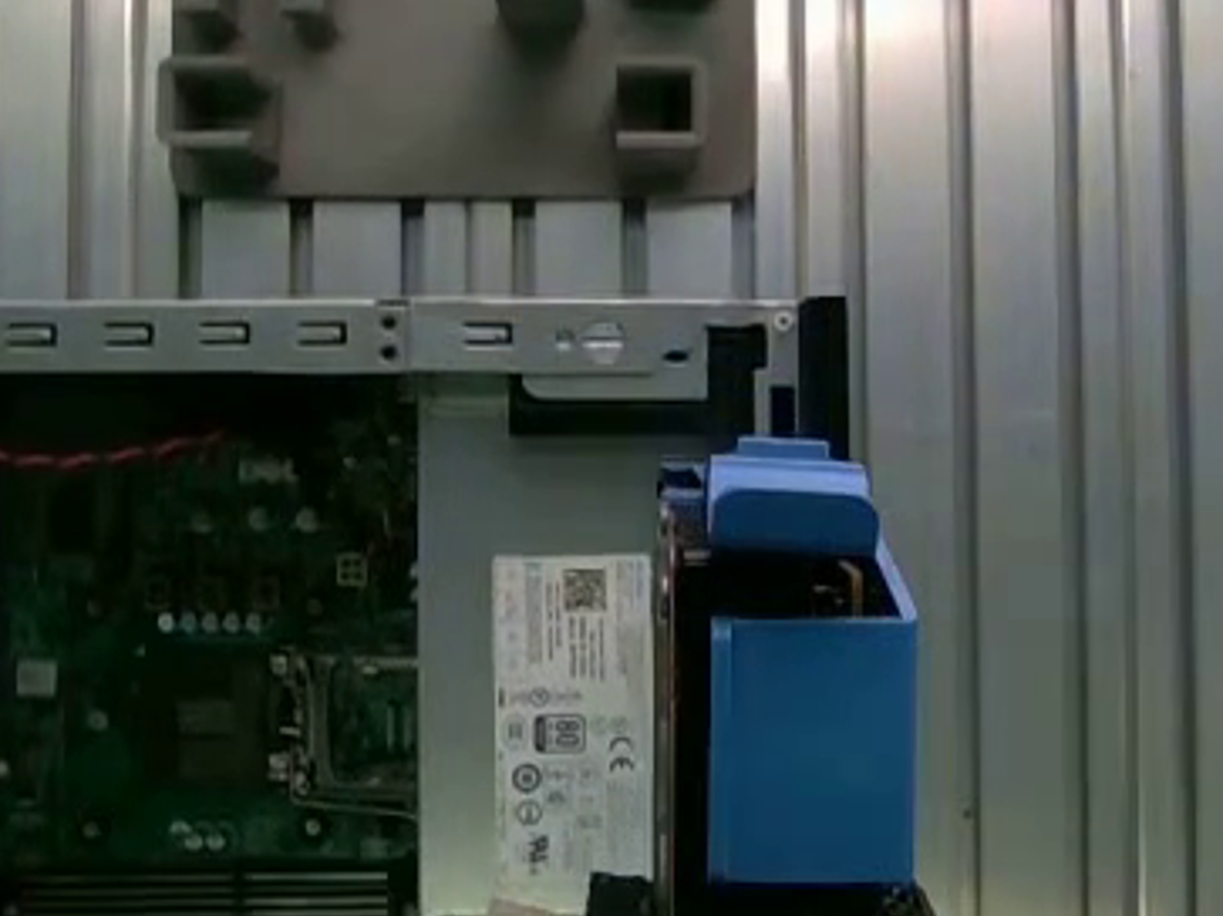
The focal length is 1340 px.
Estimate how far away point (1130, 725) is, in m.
0.481
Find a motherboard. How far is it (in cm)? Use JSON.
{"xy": [72, 772], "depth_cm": 44.8}
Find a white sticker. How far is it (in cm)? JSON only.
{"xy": [574, 617], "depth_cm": 31.8}
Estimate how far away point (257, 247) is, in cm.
47.1
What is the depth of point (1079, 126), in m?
0.488
